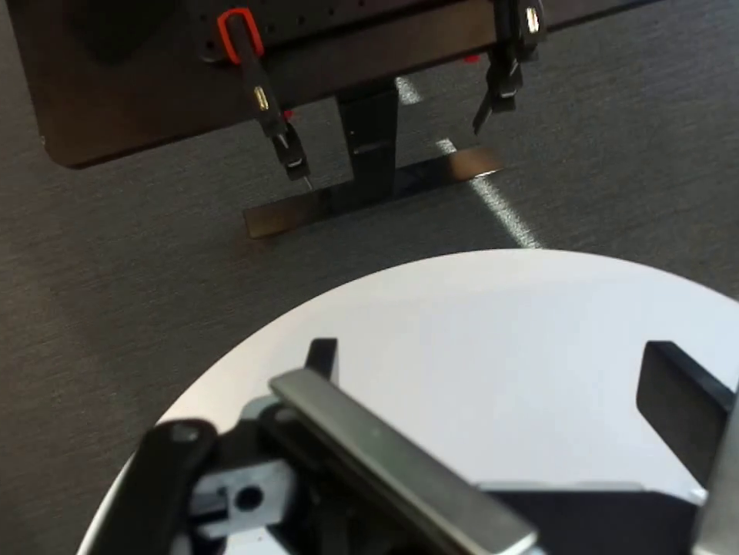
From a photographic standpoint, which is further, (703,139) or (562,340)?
(703,139)

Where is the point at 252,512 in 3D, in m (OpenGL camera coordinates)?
(-0.022, -0.045, -0.109)

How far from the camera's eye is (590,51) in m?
1.398

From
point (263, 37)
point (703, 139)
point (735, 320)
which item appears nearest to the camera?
point (263, 37)

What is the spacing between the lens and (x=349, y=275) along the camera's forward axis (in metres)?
1.387

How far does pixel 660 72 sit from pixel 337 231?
899mm

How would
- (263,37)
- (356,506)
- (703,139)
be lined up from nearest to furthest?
(356,506), (263,37), (703,139)

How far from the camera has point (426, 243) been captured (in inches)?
54.44

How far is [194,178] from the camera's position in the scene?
1.418 meters

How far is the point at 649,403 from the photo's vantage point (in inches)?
6.09

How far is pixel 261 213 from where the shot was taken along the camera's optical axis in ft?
4.427

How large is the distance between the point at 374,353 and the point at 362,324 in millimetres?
34

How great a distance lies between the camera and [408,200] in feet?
4.560

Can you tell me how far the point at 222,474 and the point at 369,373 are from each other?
0.513 m

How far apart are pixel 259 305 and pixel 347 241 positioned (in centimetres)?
26.6

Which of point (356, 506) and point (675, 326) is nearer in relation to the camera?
point (356, 506)

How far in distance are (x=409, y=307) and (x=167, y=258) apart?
0.969 metres

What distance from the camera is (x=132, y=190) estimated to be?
4.678 ft

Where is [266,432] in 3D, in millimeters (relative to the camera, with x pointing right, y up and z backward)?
(-19, -29, -107)

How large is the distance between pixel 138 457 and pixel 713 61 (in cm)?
167.8

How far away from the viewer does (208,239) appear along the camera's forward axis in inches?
55.43

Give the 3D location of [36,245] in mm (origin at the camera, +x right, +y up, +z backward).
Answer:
(-828, 79, -1431)

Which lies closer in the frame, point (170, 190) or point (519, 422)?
point (519, 422)
